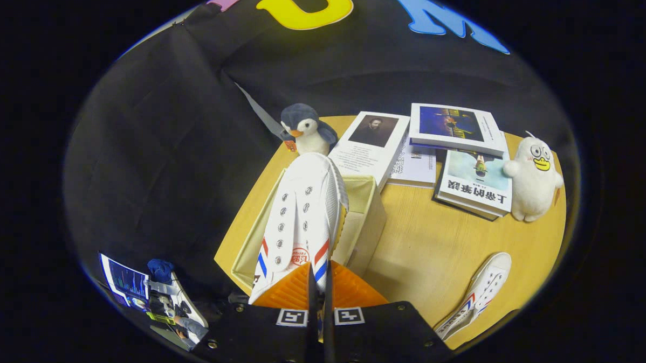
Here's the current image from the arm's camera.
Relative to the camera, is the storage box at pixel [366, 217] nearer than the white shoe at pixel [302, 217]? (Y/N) N
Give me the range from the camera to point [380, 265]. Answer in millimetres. 323 mm
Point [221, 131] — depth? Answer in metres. 0.849 m
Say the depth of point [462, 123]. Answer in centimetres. 31.4 cm
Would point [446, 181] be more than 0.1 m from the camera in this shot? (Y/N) Y
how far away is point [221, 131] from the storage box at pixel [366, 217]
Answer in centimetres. 96.3 cm
